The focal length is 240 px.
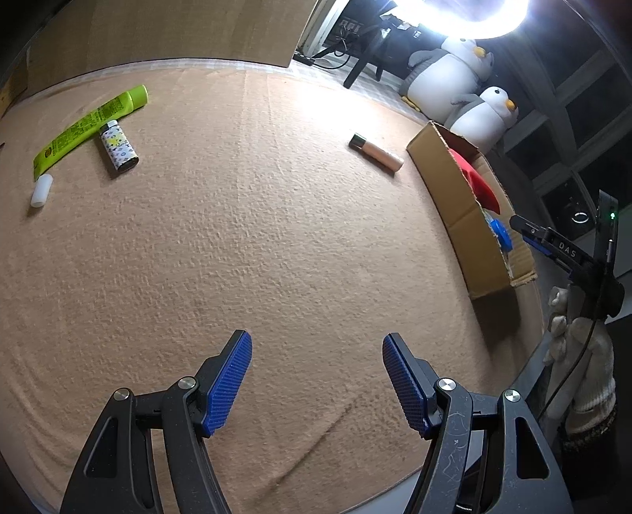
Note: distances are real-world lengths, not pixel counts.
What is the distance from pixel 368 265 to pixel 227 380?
159mm

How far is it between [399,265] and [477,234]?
0.410ft

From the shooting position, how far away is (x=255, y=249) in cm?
17.3

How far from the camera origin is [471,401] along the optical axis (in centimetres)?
6.0

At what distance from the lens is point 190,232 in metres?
0.16

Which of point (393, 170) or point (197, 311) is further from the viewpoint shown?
point (393, 170)

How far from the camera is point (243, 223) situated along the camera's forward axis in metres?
0.18

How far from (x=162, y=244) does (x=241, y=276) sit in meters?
0.06

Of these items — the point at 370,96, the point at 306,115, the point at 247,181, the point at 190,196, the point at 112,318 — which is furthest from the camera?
the point at 370,96

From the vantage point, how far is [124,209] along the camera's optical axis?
0.455ft

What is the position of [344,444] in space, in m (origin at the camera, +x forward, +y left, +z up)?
(0.144, -0.021, -0.127)

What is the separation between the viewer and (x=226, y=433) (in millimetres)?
119

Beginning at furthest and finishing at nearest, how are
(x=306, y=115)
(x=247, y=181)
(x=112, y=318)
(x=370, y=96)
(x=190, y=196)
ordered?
(x=370, y=96) → (x=306, y=115) → (x=247, y=181) → (x=190, y=196) → (x=112, y=318)

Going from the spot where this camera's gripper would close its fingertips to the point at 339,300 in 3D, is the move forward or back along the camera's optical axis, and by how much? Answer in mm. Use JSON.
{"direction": "forward", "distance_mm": 55}

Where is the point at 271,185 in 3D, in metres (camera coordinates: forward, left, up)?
(0.199, 0.038, 0.075)

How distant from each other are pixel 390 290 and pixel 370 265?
28mm

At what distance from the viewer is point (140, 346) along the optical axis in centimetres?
11.7

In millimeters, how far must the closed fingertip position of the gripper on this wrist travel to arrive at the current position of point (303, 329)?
37

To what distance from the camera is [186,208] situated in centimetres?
16.1

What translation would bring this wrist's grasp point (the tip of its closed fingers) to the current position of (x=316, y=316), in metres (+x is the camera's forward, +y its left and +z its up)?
(0.043, -0.001, 0.002)

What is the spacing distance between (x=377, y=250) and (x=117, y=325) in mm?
219

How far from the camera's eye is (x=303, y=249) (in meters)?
0.19

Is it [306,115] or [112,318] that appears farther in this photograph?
[306,115]

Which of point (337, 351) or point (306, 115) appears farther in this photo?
point (306, 115)

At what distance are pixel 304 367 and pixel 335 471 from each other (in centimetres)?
8.7

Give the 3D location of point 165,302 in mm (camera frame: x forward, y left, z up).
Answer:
(134, 97, -20)

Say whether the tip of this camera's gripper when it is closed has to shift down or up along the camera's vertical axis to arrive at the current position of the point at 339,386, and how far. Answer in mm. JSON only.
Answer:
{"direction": "down", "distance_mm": 48}
